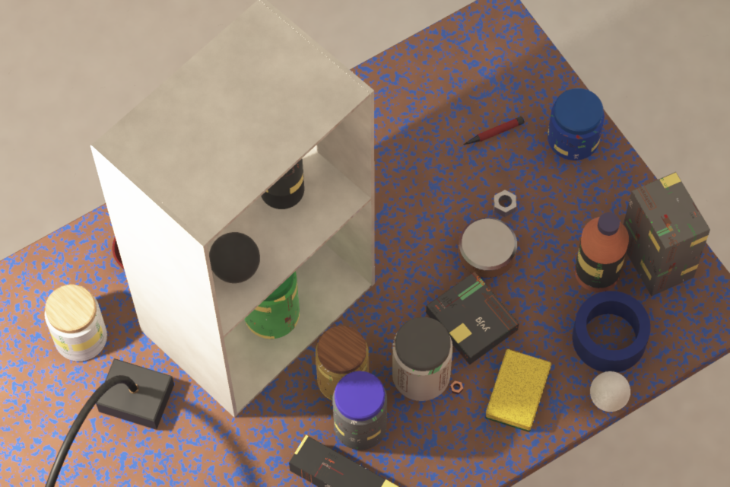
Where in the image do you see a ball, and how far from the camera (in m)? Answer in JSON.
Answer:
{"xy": [234, 257], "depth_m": 2.622}

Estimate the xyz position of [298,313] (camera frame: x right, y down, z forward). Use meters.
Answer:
(-0.096, 0.100, 2.940)

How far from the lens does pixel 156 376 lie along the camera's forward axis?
2895 mm

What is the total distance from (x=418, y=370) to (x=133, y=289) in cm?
40.8

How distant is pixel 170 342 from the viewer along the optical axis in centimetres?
287.6

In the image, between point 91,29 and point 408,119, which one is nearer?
point 408,119

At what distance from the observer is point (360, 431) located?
9.225 feet

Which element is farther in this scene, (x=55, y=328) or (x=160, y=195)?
(x=55, y=328)

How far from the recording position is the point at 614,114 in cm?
408.0

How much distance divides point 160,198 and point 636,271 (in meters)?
0.88

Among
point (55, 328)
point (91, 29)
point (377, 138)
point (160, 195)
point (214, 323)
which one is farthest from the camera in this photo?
point (91, 29)

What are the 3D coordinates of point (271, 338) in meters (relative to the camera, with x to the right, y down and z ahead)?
(-0.136, 0.138, 2.952)

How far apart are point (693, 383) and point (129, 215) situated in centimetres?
161.3

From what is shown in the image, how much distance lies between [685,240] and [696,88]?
1.32 meters

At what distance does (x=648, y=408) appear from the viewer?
3818 mm

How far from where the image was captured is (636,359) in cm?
292.3

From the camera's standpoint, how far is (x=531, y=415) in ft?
9.46

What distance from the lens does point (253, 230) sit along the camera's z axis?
270.8cm

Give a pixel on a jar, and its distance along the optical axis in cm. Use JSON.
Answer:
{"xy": [75, 323], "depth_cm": 284.6}
